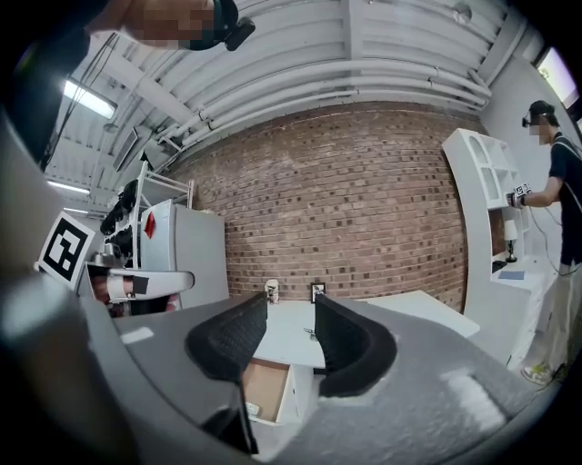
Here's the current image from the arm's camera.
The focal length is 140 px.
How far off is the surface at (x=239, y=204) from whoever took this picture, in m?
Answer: about 1.198 metres
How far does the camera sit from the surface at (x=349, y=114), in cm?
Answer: about 100.0 centimetres
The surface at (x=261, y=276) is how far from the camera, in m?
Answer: about 1.085 metres
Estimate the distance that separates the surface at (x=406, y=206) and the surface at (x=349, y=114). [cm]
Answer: about 95.8 centimetres
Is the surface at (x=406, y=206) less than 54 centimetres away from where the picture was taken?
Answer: nope
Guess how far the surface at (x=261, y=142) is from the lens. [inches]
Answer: about 47.5 inches
